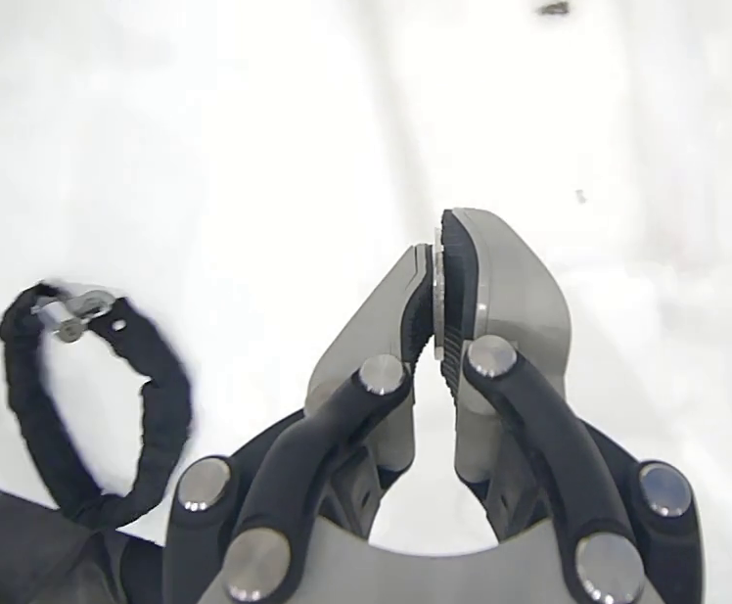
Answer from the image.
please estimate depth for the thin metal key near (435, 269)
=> The thin metal key near (435, 269) has a depth from the camera of 0.117 m.
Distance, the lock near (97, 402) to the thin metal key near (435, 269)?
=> In the real scene, the lock near (97, 402) and the thin metal key near (435, 269) are separated by 0.422 m, point to point.
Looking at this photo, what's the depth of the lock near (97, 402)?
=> In this image, the depth of the lock near (97, 402) is roughly 0.448 m.
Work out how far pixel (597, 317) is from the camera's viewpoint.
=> Pixel (597, 317) lies at roughly 0.263 m from the camera.
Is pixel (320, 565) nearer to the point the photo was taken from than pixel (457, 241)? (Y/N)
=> Y
